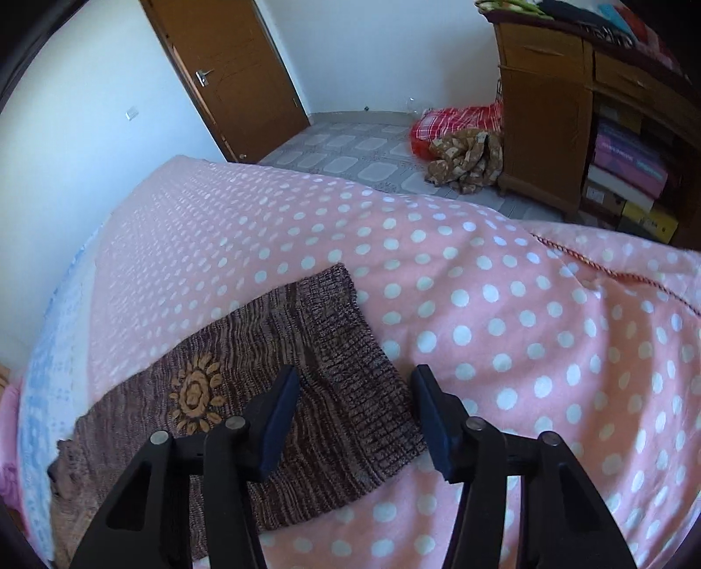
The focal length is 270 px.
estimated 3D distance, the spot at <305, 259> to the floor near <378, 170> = 130.7 centimetres
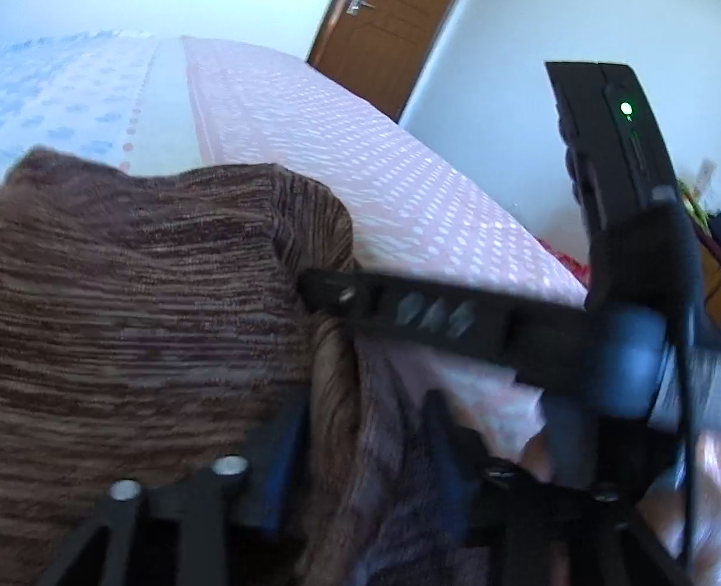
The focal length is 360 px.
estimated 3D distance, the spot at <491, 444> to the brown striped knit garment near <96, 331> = 17.4 centimetres
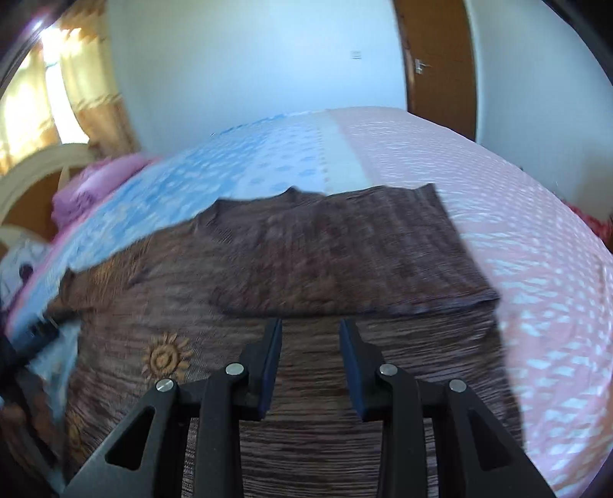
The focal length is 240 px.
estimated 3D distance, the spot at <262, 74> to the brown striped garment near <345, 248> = 215.8 centimetres
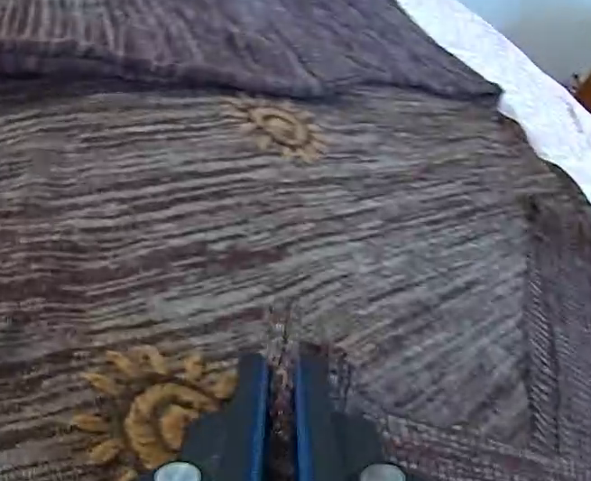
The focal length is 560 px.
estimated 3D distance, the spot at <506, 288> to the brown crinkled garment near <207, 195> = 15.7 centimetres
